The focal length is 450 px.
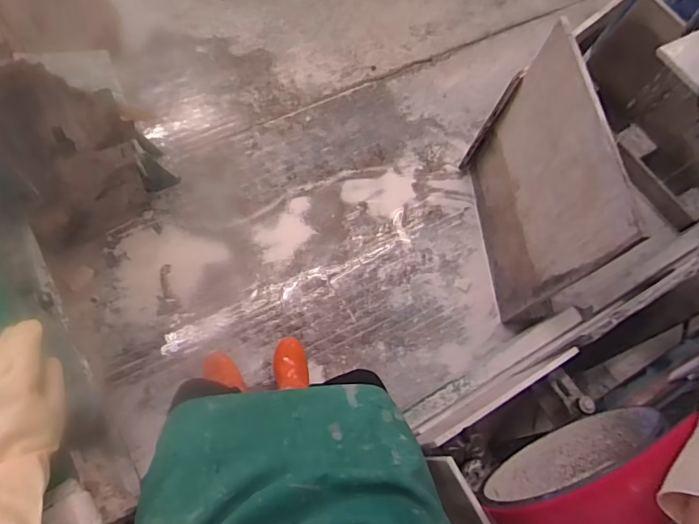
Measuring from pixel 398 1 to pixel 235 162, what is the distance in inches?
39.41

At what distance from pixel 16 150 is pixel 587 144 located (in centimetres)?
114.6

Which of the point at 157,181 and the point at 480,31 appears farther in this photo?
the point at 480,31

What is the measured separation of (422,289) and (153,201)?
2.868 feet

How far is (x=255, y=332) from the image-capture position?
1284mm

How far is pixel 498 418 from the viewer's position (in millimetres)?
1267

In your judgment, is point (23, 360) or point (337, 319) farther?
point (337, 319)

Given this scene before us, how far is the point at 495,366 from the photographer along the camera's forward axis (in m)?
1.16

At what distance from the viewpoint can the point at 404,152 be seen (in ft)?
5.20

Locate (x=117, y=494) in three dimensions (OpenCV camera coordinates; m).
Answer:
(-0.300, 0.301, 0.558)

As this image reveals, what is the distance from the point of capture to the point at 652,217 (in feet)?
5.12

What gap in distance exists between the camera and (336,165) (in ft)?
4.99

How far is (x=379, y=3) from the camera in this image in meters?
1.82

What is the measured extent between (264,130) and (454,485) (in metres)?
1.26

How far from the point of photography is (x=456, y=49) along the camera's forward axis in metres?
1.78

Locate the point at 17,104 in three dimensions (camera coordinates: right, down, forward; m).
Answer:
(-0.628, -0.298, 0.808)

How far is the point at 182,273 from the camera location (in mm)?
1326

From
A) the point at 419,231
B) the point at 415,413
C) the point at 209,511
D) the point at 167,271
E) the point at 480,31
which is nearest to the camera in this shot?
the point at 209,511

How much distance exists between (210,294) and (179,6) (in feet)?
3.71

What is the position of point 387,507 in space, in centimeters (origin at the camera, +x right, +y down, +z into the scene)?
(4.4, 29.0, 53.8)

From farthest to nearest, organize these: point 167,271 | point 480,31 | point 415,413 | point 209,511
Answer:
point 480,31 > point 167,271 > point 415,413 > point 209,511

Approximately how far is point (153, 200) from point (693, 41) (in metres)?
1.35

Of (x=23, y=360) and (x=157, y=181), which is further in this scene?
(x=157, y=181)
